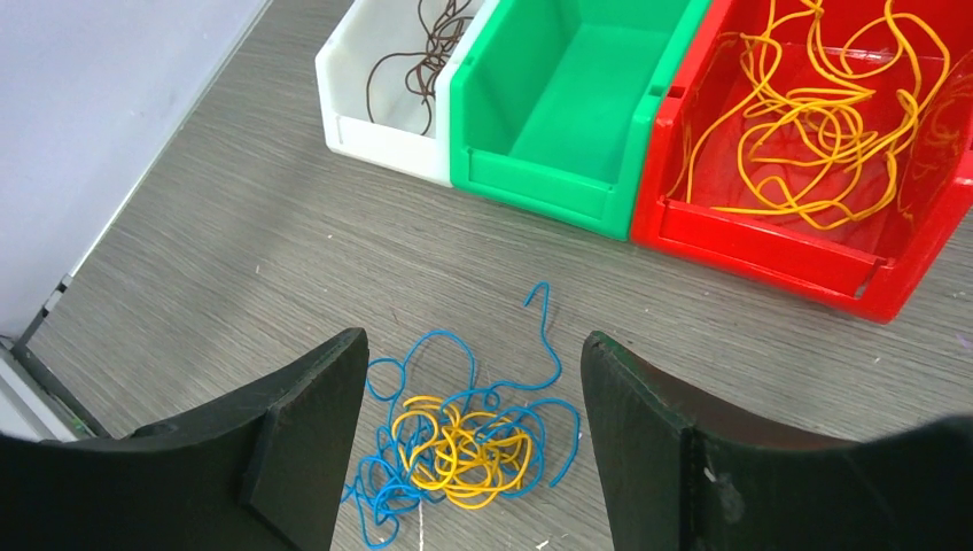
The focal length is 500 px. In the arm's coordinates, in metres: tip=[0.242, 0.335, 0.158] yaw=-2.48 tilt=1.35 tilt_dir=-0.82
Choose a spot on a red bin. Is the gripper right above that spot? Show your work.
Red bin: pixel (780, 247)
Spot straight below the gripper: (569, 425)
Gap right in the image ~ 0.112 m
Gap up in the image ~ 0.065 m
Image right, in the arm's axes = (cos(yaw), sin(yaw)) = (cos(-2.48), sin(-2.48)) = (-0.789, -0.614)
Image up, in the arm's axes = (-sin(yaw), cos(yaw)) = (0.614, -0.789)
Move = gap right * image right + gap up * image up = 0.112 * (-0.789, -0.614) + 0.065 * (0.614, -0.789) = (-0.048, -0.120) m
Target = tip + move = (0.242, 0.335) + (-0.048, -0.120) = (0.194, 0.215) m
Distance to move = sqrt((-0.048)**2 + (-0.120)**2) = 0.129 m
Lined up (within 0.02 m)? 0.129 >= 0.02, so no
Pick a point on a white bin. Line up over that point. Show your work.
White bin: pixel (379, 138)
Spot straight below the gripper: (569, 425)
Gap right in the image ~ -0.109 m
Gap up in the image ~ 0.195 m
Image right, in the arm's axes = (cos(yaw), sin(yaw)) = (cos(-2.48), sin(-2.48)) = (-0.789, -0.614)
Image up, in the arm's axes = (-sin(yaw), cos(yaw)) = (0.614, -0.789)
Move = gap right * image right + gap up * image up = -0.109 * (-0.789, -0.614) + 0.195 * (0.614, -0.789) = (0.206, -0.087) m
Target = tip + move = (0.242, 0.335) + (0.206, -0.087) = (0.448, 0.248) m
Distance to move = sqrt(0.206**2 + (-0.087)**2) = 0.224 m
Lined up already (within 0.02 m)? 0.224 >= 0.02, so no
